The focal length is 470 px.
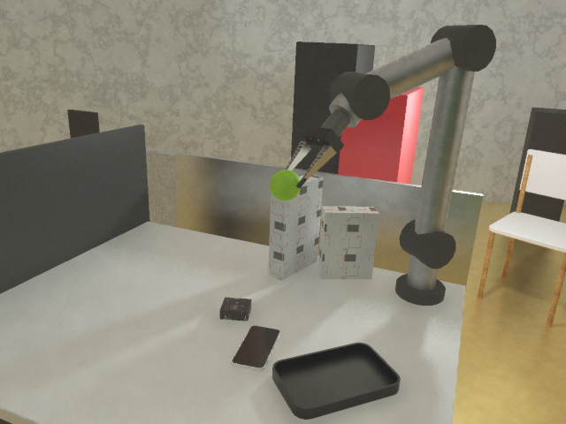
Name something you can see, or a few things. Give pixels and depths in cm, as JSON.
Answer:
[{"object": "box", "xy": [295, 230], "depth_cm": 143.8}, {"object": "phone", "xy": [256, 348], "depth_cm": 110.5}, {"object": "tray", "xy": [333, 380], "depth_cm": 101.8}]

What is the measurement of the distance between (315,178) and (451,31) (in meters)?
0.552

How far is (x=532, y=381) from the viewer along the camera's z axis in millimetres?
2117

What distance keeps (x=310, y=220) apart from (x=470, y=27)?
693mm

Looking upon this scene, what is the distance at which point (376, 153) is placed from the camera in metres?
2.170

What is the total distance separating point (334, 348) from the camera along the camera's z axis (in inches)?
42.87

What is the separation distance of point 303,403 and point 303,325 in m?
0.285

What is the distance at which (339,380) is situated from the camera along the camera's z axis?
101.9cm

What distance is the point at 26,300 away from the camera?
1.278m

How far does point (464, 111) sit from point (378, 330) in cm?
59.6

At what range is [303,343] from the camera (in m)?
1.146

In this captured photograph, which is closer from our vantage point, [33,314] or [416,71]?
[416,71]

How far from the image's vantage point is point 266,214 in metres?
1.920

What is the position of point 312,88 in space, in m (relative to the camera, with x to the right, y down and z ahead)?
(0.145, -0.602, 2.315)

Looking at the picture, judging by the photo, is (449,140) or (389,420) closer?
(389,420)

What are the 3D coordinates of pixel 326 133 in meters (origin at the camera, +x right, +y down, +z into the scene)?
(0.102, -0.182, 1.104)

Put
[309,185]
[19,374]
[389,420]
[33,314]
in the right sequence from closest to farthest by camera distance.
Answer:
1. [389,420]
2. [19,374]
3. [33,314]
4. [309,185]

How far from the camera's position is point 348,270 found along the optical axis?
1463 millimetres
